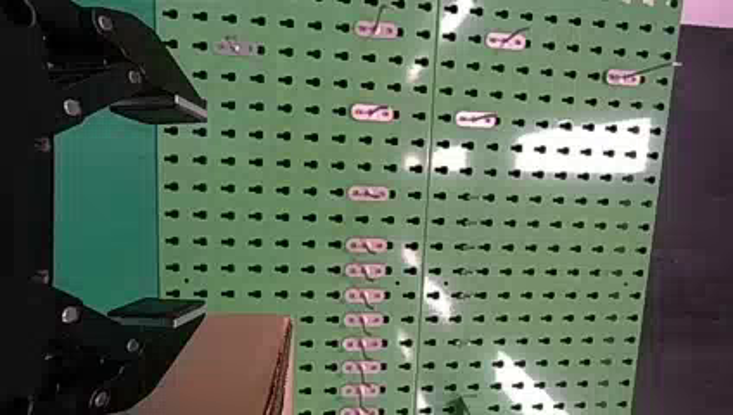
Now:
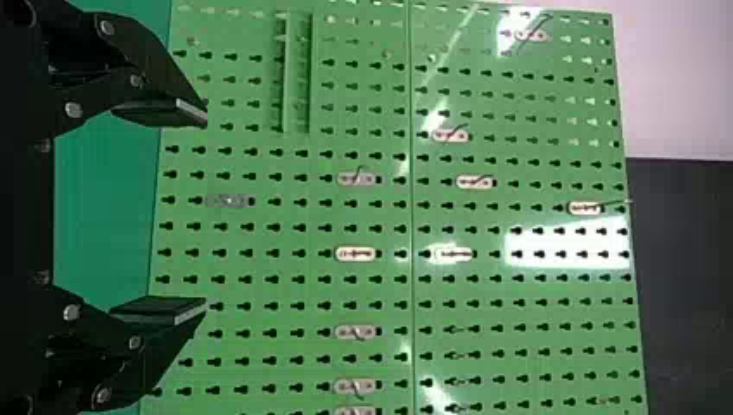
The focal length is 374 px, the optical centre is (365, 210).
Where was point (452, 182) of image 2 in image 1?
[481, 39]
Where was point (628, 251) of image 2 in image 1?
[660, 128]
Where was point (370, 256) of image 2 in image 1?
[387, 117]
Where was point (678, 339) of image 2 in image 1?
[690, 224]
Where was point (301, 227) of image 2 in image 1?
[315, 82]
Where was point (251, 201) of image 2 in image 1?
[260, 50]
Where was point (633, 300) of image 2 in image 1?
[655, 179]
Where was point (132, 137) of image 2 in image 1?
out of view
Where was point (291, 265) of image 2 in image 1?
[304, 122]
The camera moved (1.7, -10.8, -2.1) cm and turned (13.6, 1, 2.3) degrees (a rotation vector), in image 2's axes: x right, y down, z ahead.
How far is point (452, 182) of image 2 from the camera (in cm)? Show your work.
Same point in image 1: (481, 39)
Lens distortion: small
Without the rotation = (481, 39) rotated by (-13.6, -1, -2.3) degrees = (461, 134)
Parallax in y = 134 - 182 = -48 px
Pixels from centre = 134 - 210 = -76 px
Depth = (focal length * move down - pixels from centre * move ahead) / parallax = (374 * (-10.8) - (-76) * (-2.1)) / (-48) = (-4039.2 - 159.6) / (-48) = -4198.8 / (-48) = 87.5 cm
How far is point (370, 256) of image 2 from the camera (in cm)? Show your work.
Same point in image 1: (387, 117)
Lens distortion: small
Without the rotation = (387, 117) rotated by (-13.6, -1, -2.3) degrees = (378, 207)
Parallax in y = 207 - 256 = -49 px
Pixels from centre = 207 - 210 = -3 px
Depth = (focal length * move down - pixels from centre * move ahead) / parallax = (374 * (-10.8) - (-3) * (-2.1)) / (-49) = (-4039.2 - 6.3) / (-49) = -4045.5 / (-49) = 82.6 cm
